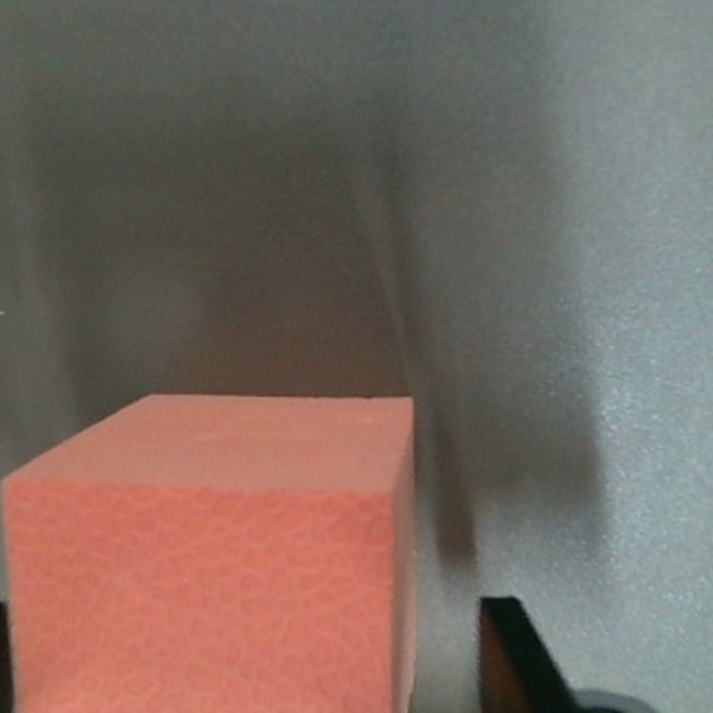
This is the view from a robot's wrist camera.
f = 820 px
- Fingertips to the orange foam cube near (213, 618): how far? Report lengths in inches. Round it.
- Distance is 2 inches.
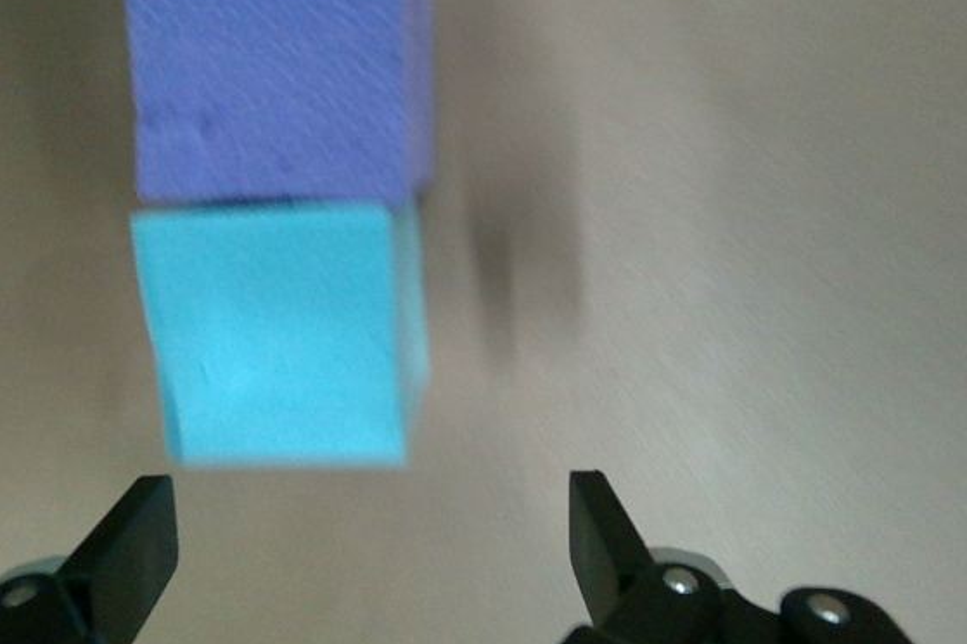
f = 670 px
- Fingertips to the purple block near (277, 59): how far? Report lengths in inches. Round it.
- Distance is 4 inches.
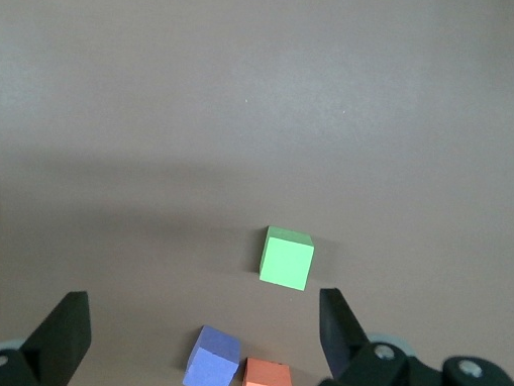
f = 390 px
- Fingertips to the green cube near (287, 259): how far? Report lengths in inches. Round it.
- Distance is 14 inches.
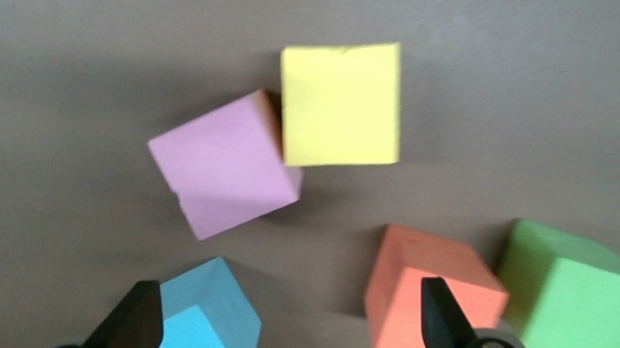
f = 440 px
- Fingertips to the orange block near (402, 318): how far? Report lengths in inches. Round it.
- Distance is 4 inches.
